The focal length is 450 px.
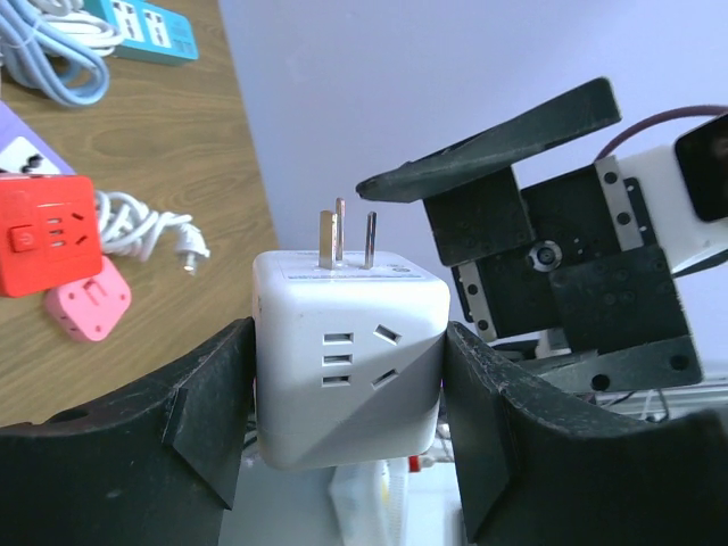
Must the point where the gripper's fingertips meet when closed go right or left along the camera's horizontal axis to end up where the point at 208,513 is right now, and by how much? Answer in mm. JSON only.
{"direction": "left", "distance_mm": 31}

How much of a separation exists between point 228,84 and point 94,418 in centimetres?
71.5

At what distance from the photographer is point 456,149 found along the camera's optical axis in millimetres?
188

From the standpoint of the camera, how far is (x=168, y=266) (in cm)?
48.9

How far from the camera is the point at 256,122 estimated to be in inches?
29.96

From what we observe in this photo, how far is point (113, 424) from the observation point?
0.066m

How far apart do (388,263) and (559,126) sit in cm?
10.9

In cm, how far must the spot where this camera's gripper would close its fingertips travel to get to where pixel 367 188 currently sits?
5.7

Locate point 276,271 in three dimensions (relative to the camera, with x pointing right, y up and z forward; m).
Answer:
(-0.026, 0.002, 0.131)

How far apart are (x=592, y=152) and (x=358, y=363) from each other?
2.191 feet

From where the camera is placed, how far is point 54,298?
1.098 feet

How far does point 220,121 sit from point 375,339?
616mm

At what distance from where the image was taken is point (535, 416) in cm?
6.9

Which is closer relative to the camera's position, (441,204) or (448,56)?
(441,204)

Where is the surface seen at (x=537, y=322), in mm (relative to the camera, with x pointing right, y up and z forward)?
(90, -23, 234)

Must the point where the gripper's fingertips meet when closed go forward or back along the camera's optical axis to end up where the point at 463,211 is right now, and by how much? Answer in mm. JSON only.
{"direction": "forward", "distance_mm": 83}

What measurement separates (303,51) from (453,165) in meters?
0.637

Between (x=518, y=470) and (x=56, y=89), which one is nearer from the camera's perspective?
(x=518, y=470)

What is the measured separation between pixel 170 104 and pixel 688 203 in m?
0.531

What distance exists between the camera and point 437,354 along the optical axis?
0.133m

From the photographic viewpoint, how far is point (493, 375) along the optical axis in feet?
0.308

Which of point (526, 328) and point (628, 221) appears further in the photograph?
point (526, 328)

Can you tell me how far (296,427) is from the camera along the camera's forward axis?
12.8cm

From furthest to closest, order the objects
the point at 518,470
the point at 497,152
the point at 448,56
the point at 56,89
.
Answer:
the point at 448,56
the point at 56,89
the point at 497,152
the point at 518,470

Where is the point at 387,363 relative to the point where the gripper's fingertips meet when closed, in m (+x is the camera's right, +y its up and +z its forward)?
(0.012, -0.008, -0.021)

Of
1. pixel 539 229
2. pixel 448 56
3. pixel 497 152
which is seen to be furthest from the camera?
pixel 448 56

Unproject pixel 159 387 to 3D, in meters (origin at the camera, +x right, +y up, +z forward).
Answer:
(-0.042, -0.022, 0.089)
